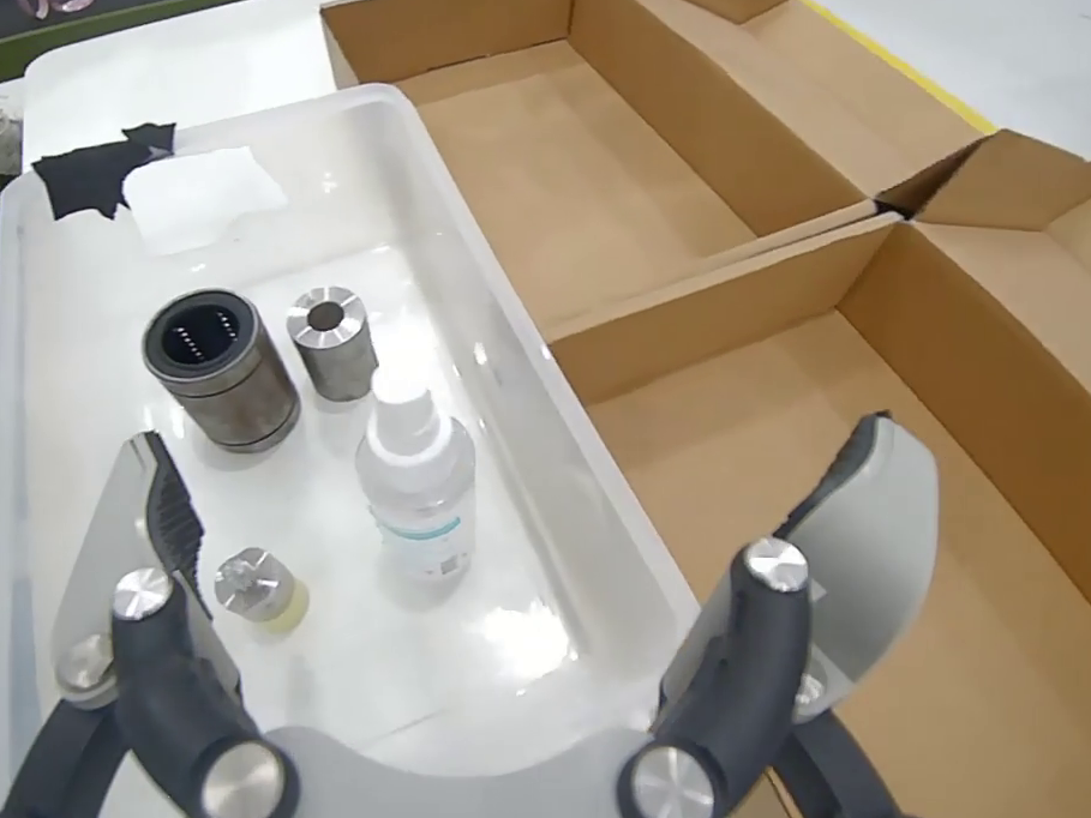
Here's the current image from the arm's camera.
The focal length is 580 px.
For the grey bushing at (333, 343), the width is 3.5cm.
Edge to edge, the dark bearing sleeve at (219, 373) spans 4.8cm.
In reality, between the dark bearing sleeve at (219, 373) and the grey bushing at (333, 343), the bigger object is the dark bearing sleeve.
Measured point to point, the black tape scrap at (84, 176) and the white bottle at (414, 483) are 23.8cm apart.
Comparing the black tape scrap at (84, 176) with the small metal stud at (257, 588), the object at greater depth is the black tape scrap.
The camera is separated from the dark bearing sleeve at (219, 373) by 24.1cm.
